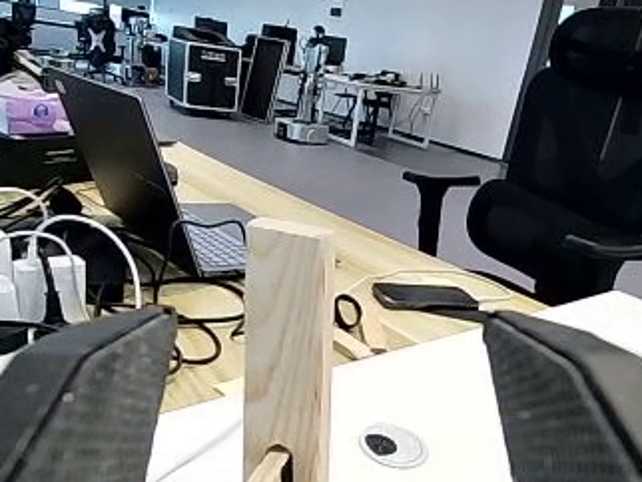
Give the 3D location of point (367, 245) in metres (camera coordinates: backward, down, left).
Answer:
(-1.098, 0.009, -0.085)

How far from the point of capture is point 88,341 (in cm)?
7.7

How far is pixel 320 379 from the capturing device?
7.61 inches

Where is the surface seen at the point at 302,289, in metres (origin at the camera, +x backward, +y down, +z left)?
(-0.191, 0.016, 0.006)

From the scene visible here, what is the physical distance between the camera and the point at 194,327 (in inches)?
26.50

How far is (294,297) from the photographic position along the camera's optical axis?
192 millimetres

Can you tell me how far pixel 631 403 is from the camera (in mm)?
62

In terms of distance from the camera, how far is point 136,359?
0.276 ft

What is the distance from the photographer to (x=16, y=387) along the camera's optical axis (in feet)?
0.215

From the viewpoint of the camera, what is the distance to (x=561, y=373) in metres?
0.070

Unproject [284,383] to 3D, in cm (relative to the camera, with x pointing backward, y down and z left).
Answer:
(-19.6, 4.7, 1.2)

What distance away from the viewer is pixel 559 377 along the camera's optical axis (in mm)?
70
